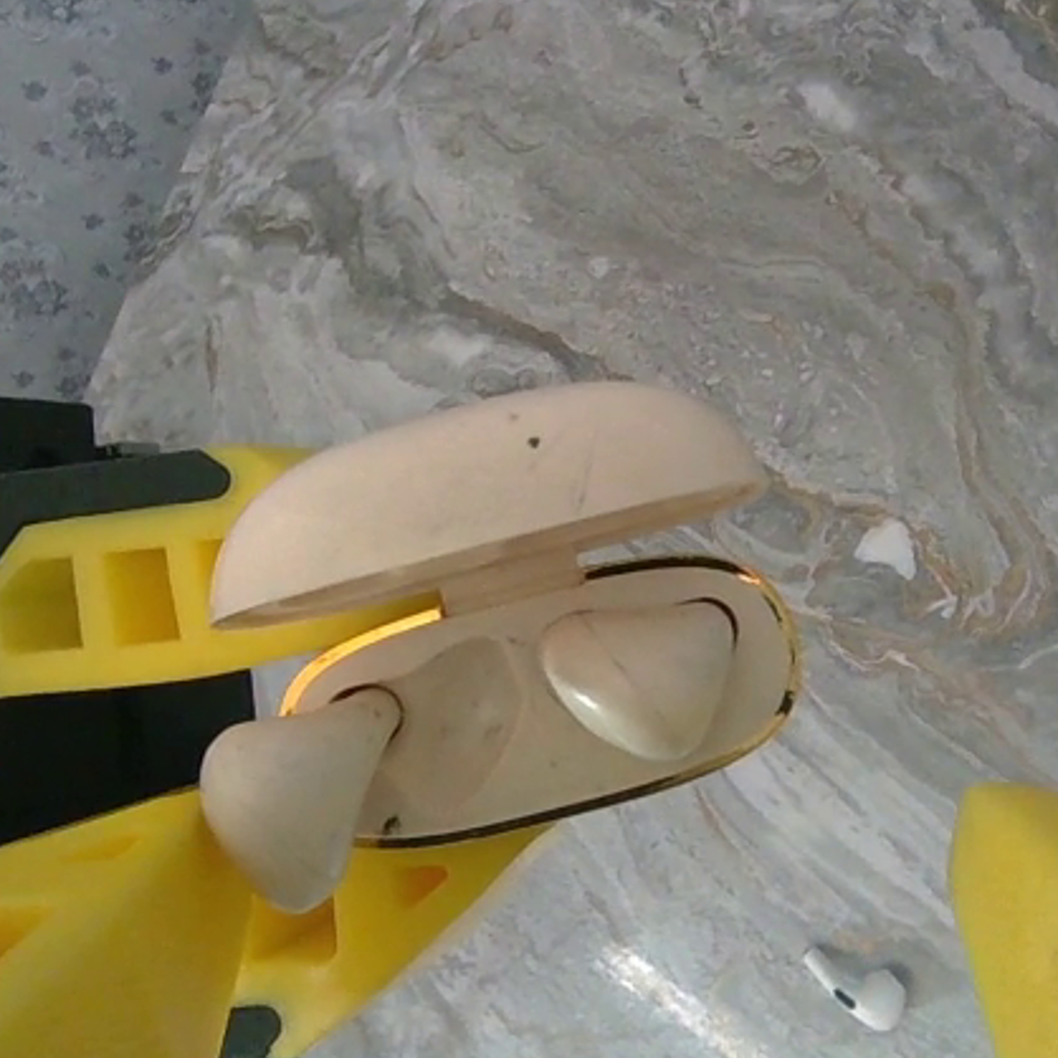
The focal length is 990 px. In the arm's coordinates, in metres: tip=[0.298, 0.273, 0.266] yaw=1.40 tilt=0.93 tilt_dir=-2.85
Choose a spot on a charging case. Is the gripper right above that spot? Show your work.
Charging case: at (459, 730)
Going straight down, the gripper lands at: (620, 837)
Gap right in the image ≈ -0.013 m
Gap up in the image ≈ 0.010 m
Image right, in the arm's axes = (cos(yaw), sin(yaw)) = (cos(1.40), sin(1.40)) = (0.170, 0.985)
Image up, in the arm's axes = (-sin(yaw), cos(yaw)) = (-0.985, 0.170)
Move = gap right × image right + gap up × image up = -0.013 × (0.170, 0.985) + 0.010 × (-0.985, 0.170) = (-0.012, -0.011) m
New position = tip + move = (0.298, 0.273) + (-0.012, -0.011) = (0.286, 0.262) m
Distance to move = √((-0.012)² + (-0.011)²) = 0.016 m
Lined up (within 0.02 m)? 0.016 < 0.02, so yes
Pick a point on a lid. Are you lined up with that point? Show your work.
Lid: at (487, 504)
Going straight down, the gripper lands at: (620, 837)
Gap right in the image ≈ 0.000 m
Gap up in the image ≈ 0.027 m
Image right, in the arm's axes = (cos(yaw), sin(yaw)) = (cos(1.40), sin(1.40)) = (0.170, 0.985)
Image up, in the arm's axes = (-sin(yaw), cos(yaw)) = (-0.985, 0.170)
Move = gap right × image right + gap up × image up = 0.000 × (0.170, 0.985) + 0.027 × (-0.985, 0.170) = (-0.027, 0.005) m
New position = tip + move = (0.298, 0.273) + (-0.027, 0.005) = (0.271, 0.278) m
Distance to move = √((-0.027)² + 0.005²) = 0.027 m
Lined up (within 0.02 m)? 0.027 ≥ 0.02, so no
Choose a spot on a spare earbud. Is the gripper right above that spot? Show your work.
Spare earbud: at (866, 988)
Going straight down, the gripper lands at: (620, 837)
Gap right in the image ≈ -0.057 m (as if seen from straight overhead; perspective puts the point's pixel right of the landing spot)
Gap up in the image ≈ -0.048 m
Image right, in the arm's axes = (cos(yaw), sin(yaw)) = (cos(1.40), sin(1.40)) = (0.170, 0.985)
Image up, in the arm's axes = (-sin(yaw), cos(yaw)) = (-0.985, 0.170)
Move = gap right × image right + gap up × image up = -0.057 × (0.170, 0.985) + (-0.048) × (-0.985, 0.170) = (0.038, -0.064) m
New position = tip + move = (0.298, 0.273) + (0.038, -0.064) = (0.336, 0.209) m
Distance to move = √(0.038² + (-0.064)²) = 0.074 m
Lined up (within 0.02 m)? 0.074 ≥ 0.02, so no
